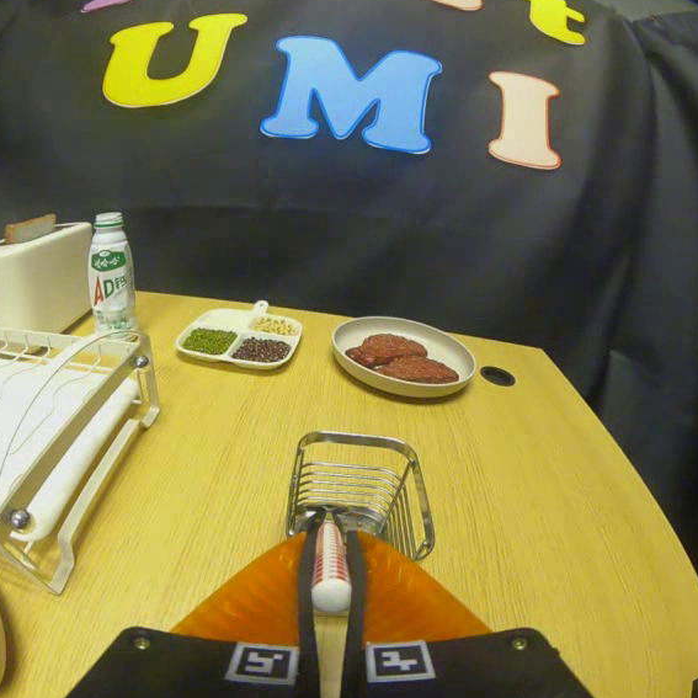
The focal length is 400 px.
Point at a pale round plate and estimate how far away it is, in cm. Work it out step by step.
Location: (445, 349)
Endpoints: (332, 343), (475, 371)
Apparent span = sqrt((475 - 332)^2 + (371 - 343)^2) = 146 px
Real span: about 20.5 cm
Distance = focal length * real span / apparent span = 400 * 20.5 / 146 = 56.2 cm
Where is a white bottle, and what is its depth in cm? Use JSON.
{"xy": [111, 271], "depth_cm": 43.7}
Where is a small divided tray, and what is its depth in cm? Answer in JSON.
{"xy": [236, 320], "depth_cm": 59.8}
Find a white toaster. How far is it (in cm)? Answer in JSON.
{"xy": [24, 275], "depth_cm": 37.5}
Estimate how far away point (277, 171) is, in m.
0.700
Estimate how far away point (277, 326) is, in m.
0.598
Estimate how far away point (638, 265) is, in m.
0.701
